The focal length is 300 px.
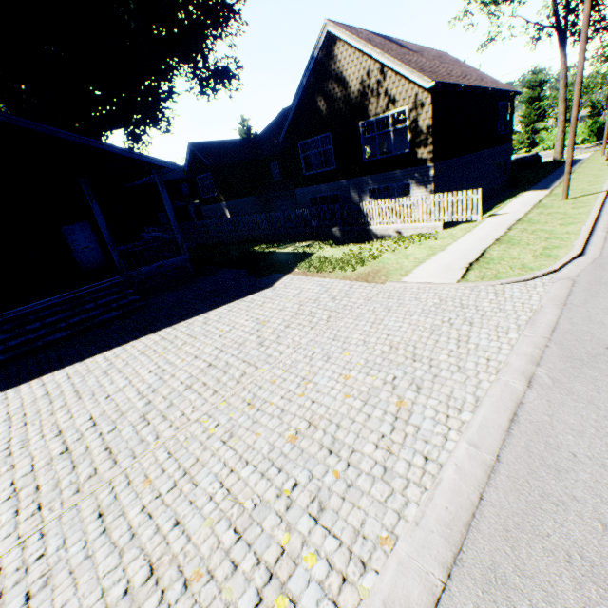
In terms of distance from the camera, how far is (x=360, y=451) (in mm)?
3486

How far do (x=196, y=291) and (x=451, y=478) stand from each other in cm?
1029

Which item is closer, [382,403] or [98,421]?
[382,403]

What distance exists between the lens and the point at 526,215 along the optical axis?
38.9 ft

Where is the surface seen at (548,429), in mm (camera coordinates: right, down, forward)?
(2683, 1380, 3334)

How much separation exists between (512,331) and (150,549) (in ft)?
19.0

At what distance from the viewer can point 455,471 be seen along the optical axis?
3096 millimetres

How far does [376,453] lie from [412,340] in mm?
2478

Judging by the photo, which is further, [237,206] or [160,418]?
[237,206]

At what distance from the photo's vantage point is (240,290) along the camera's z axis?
34.2 ft

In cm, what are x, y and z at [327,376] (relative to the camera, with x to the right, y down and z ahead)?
(38, 118, 494)

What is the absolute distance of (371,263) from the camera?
1032cm

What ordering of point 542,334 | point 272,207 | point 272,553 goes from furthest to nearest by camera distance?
point 272,207 > point 542,334 > point 272,553

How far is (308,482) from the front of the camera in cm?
326

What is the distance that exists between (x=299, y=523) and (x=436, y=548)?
1200mm

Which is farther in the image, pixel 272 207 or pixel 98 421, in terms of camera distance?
pixel 272 207

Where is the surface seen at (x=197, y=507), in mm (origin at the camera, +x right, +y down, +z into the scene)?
(-1145, 2184, 3258)

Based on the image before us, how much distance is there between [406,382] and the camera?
443cm

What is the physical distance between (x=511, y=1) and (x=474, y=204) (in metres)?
32.0

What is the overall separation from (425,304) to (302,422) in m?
3.98

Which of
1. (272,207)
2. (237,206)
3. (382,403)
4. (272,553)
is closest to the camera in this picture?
(272,553)

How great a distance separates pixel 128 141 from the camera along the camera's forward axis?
116ft

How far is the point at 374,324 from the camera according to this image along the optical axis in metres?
6.27
